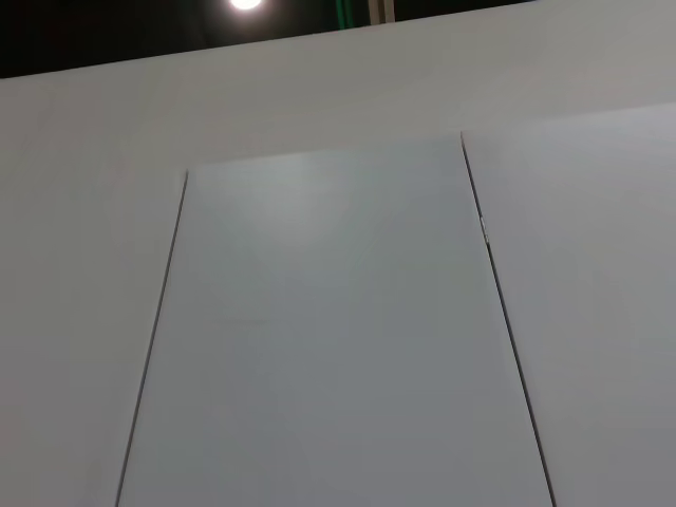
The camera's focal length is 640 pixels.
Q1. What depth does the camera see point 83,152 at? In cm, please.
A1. approximately 102.5 cm

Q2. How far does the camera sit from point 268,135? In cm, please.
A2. approximately 97.5 cm

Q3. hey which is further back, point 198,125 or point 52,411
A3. point 198,125

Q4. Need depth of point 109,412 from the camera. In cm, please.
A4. approximately 69.0 cm

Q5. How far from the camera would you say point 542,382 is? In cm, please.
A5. approximately 63.2 cm

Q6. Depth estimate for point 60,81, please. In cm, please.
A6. approximately 119.5 cm

